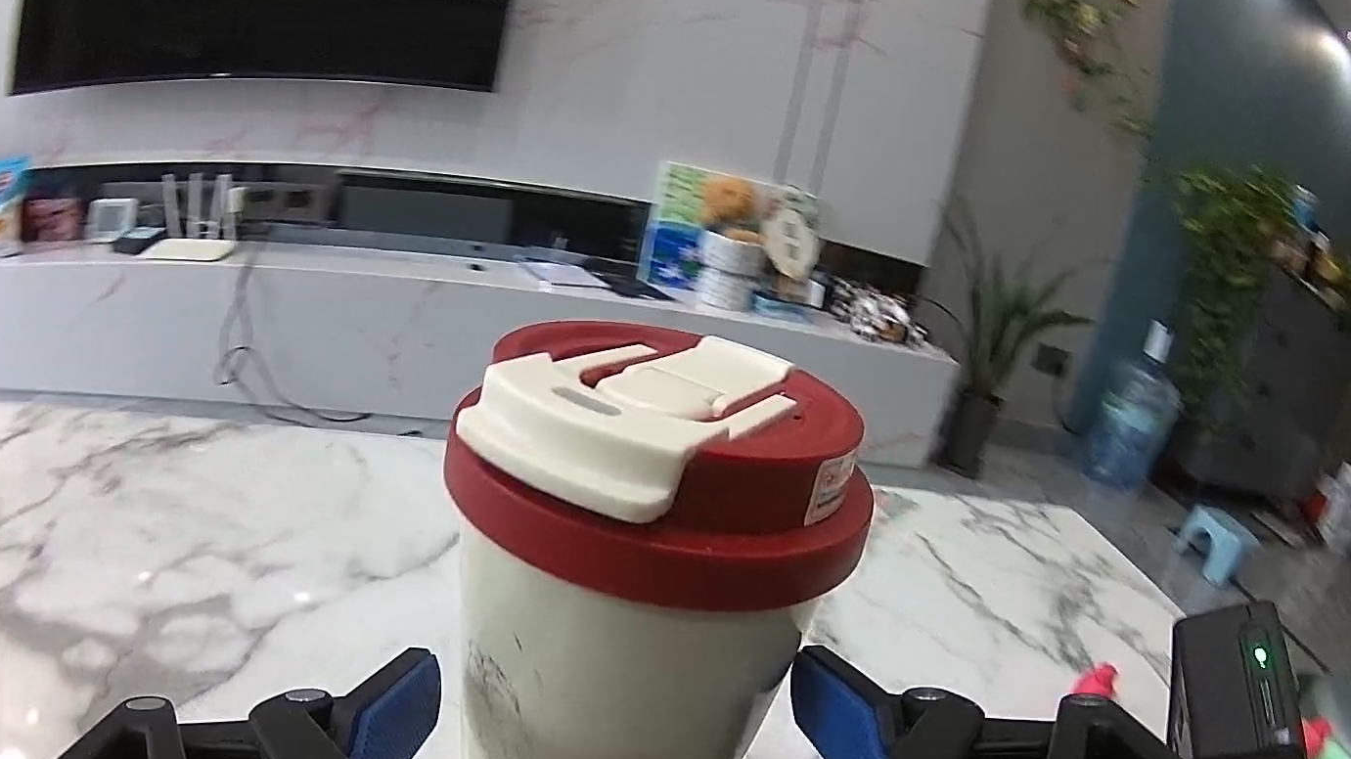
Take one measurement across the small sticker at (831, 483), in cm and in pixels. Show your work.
Physical size ~ 1.2 cm
Edges: (815, 524), (842, 456)
Size in pixels = sqrt((842 - 815)**2 + (524 - 456)**2) = 73 px
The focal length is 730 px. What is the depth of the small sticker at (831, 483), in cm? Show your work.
Depth = focal length * physical size / size in pixels = 730 * 1.2 / 73 = 12.0 cm
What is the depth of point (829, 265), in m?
1.81
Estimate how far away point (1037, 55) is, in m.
1.59
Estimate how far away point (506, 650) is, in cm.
11.8
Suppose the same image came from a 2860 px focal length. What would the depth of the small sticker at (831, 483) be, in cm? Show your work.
Depth = focal length * physical size / size in pixels = 2860 * 1.2 / 73 = 47.0 cm
